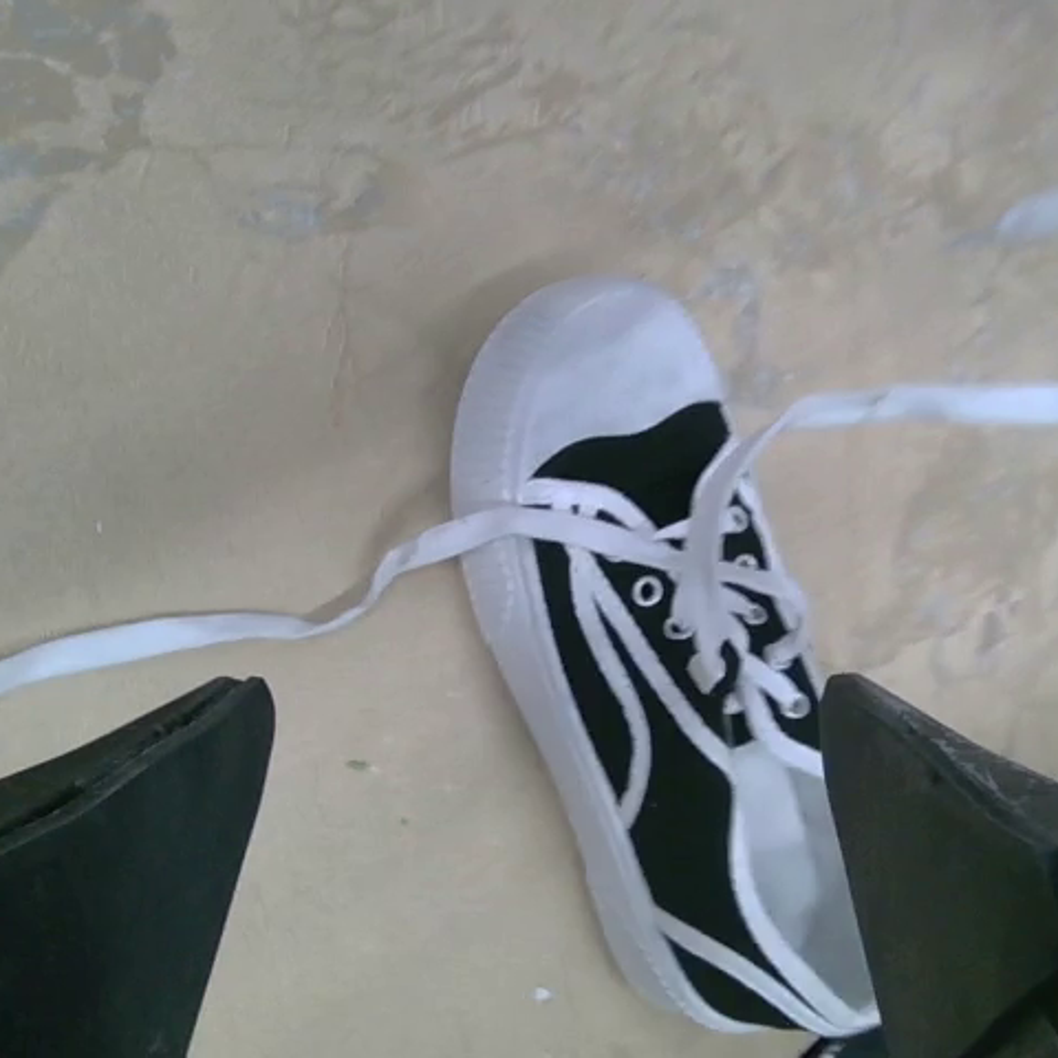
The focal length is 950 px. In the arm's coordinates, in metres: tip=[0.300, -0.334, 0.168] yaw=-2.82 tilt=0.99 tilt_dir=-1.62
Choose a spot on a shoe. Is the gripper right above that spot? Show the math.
Shoe: pixel (671, 732)
Where the gripper would land: (314, 647)
Gap right in the image ≈ 0.088 m
Gap up in the image ≈ -0.023 m
Image right, in the arm's axes = (cos(yaw), sin(yaw)) = (cos(-2.82), sin(-2.82)) = (-0.949, -0.316)
Image up, in the arm's axes = (-sin(yaw), cos(yaw)) = (0.316, -0.949)
Move = gap right × image right + gap up × image up = 0.088 × (-0.949, -0.316) + (-0.023) × (0.316, -0.949) = (-0.091, -0.006) m
Target = tip + move = (0.300, -0.334) + (-0.091, -0.006) = (0.209, -0.340) m
Length of the move = √((-0.091)² + (-0.006)²) = 0.091 m
Lined up (within 0.02 m)? 0.091 ≥ 0.02, so no
